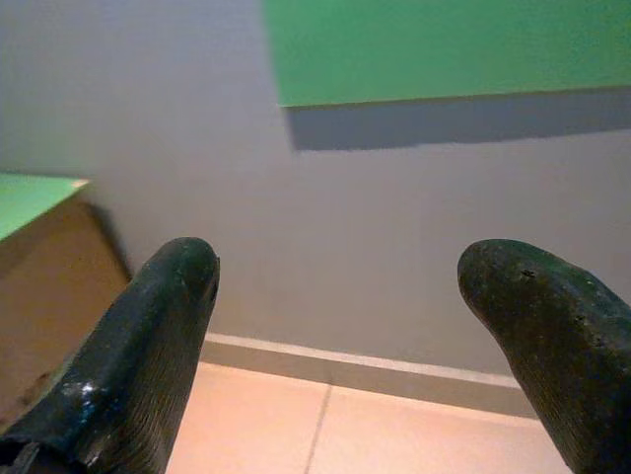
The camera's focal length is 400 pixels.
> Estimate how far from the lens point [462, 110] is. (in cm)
43.1 centimetres.
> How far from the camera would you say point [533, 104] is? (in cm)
40.8 centimetres.
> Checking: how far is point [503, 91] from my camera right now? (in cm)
40.1 centimetres.
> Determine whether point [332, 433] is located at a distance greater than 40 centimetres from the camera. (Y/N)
Y.
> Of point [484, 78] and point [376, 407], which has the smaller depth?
Point [484, 78].
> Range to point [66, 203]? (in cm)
68.0 centimetres.
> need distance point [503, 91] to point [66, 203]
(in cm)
68.2 centimetres.
